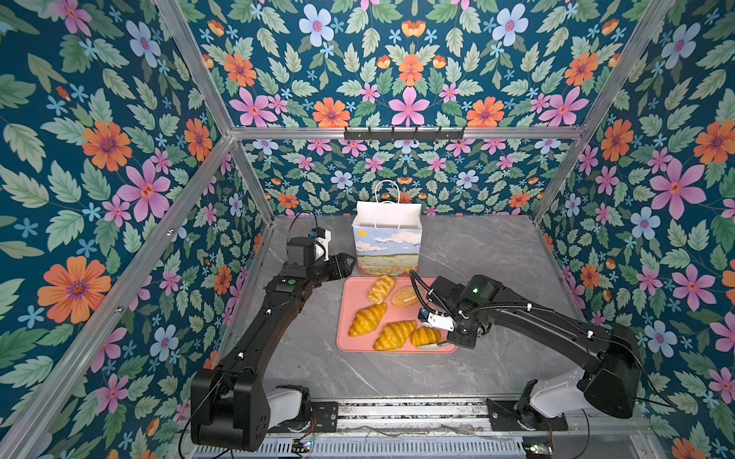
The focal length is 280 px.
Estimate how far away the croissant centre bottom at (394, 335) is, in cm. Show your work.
Opposite edges: (393, 321), (396, 349)
Actual size ~ 8.3 cm
Size in the image = sqrt((396 - 393)**2 + (349 - 321)**2) = 28 px
Depth = focal length * actual size / size in the image = 280 * 8.3 / 28 = 83.0 cm
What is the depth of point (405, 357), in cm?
86.7
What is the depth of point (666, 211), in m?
0.692
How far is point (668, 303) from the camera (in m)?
0.693
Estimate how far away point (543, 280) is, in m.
1.038
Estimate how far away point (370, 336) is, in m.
0.893
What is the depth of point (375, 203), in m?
0.903
